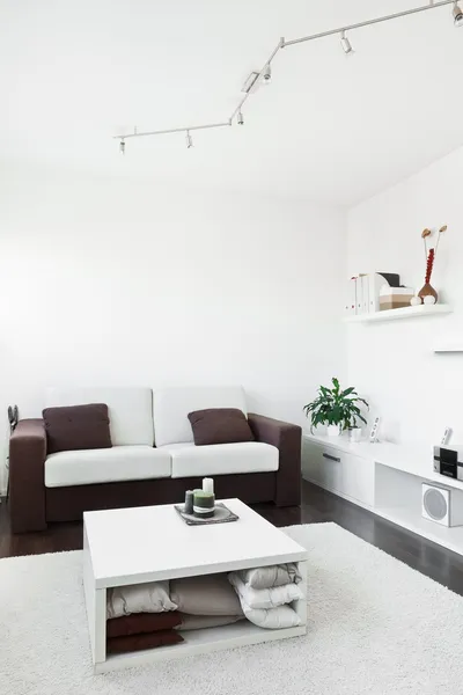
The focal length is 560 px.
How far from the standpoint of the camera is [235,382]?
17.0 feet

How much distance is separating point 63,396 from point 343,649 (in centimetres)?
296

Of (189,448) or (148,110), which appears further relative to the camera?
(189,448)

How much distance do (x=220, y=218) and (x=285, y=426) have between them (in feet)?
6.92

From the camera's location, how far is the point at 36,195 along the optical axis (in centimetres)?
467

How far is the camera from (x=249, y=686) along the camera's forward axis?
1.91 metres

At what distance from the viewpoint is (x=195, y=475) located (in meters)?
4.00

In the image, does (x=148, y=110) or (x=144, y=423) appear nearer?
(x=148, y=110)

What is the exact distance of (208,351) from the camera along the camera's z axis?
511 centimetres

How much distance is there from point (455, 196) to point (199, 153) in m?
1.94

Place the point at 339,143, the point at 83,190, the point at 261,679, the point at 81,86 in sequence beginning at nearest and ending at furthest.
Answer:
the point at 261,679 < the point at 81,86 < the point at 339,143 < the point at 83,190

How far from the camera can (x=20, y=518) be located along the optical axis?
3615 millimetres

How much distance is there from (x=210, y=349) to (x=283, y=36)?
2.90 m

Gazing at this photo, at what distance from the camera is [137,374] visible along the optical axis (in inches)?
193

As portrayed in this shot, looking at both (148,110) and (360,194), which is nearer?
(148,110)

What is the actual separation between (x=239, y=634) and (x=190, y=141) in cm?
300

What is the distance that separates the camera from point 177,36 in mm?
2680

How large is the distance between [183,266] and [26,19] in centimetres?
269

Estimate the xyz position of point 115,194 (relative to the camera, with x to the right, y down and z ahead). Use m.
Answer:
(-1.02, -1.35, 4.89)

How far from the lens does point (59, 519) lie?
3732mm

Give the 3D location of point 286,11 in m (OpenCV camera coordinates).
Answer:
(0.25, -1.50, 2.49)

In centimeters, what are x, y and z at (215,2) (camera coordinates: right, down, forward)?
(-7, -150, 243)

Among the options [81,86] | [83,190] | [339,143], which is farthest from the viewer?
[83,190]
